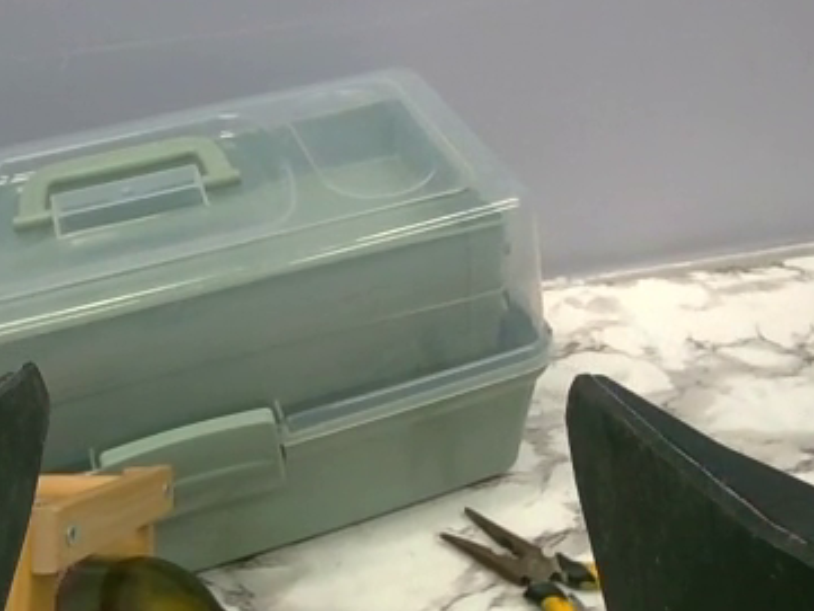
**Question:** Which direction of camera yaw, right or left, would take the pliers seen at 542,571 farther from the middle of the image?
**Answer:** Left

**Question:** If the image were cropped to keep only x >= width / 2, would the pliers seen at 542,571 be cut out?
**Answer:** No

